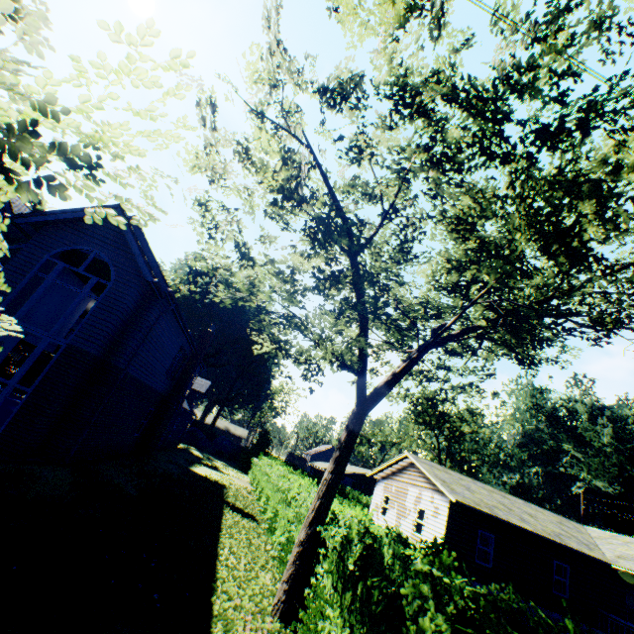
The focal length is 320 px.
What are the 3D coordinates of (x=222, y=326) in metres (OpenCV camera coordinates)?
(-15.67, 1.56, 52.50)

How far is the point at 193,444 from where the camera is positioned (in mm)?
42906

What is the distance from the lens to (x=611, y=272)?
7910 mm

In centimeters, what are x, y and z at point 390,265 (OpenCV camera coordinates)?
(213, -147, 916)

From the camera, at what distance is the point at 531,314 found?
8766 mm

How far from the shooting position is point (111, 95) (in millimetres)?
1720

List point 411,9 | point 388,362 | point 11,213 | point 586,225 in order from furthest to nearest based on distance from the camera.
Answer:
point 11,213 → point 388,362 → point 586,225 → point 411,9

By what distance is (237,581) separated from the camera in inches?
320

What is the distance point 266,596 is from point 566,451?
2872 inches

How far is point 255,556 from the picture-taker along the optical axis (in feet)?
32.8

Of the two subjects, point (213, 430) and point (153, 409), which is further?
point (213, 430)

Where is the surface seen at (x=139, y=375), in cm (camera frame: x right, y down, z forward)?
(-801, 266, 1428)

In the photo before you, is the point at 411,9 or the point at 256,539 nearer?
the point at 411,9

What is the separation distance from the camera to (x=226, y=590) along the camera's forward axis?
7.38 metres

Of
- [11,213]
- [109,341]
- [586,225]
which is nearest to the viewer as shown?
[586,225]

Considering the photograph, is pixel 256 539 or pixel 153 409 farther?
pixel 153 409

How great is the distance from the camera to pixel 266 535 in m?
12.8

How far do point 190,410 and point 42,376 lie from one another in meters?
21.0

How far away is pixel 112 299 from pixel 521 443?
260 ft

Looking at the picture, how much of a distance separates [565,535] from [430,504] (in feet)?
27.6

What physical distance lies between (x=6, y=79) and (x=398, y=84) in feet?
22.3

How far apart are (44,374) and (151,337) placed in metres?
3.97

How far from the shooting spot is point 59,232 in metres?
11.9
